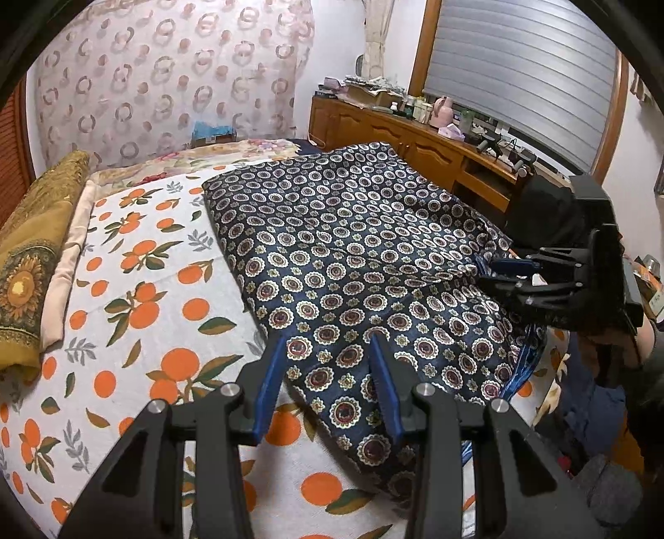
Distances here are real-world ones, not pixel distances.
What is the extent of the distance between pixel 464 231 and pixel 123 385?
0.358m

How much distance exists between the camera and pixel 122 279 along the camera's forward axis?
0.169m

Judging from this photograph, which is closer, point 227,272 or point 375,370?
point 375,370

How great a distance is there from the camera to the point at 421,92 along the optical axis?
151.6 centimetres

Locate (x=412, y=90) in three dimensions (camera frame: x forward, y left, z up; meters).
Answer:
(1.516, -0.640, 1.439)

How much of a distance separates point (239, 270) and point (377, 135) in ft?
5.431

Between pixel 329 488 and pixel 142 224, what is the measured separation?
0.983 ft

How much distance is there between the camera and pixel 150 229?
0.220 metres

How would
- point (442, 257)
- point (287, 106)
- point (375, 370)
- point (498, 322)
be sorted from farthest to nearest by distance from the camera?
point (287, 106), point (442, 257), point (498, 322), point (375, 370)

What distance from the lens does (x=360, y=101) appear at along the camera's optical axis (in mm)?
1530

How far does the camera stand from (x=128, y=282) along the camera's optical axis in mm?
169

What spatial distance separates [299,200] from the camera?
0.262 m

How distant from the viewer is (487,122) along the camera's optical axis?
123.6 centimetres

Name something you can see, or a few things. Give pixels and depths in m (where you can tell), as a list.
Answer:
- dark navy cloth (353, 249): 0.231 m
- orange-print bed sheet (145, 290): 0.168 m
- folded golden cloth (29, 257)
- wooden cabinet (394, 133): 1.378 m

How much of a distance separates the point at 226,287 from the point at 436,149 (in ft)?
4.562

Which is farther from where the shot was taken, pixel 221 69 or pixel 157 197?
pixel 221 69

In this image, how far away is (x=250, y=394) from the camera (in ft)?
0.250

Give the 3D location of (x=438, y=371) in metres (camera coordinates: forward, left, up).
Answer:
(0.144, -0.070, -0.062)
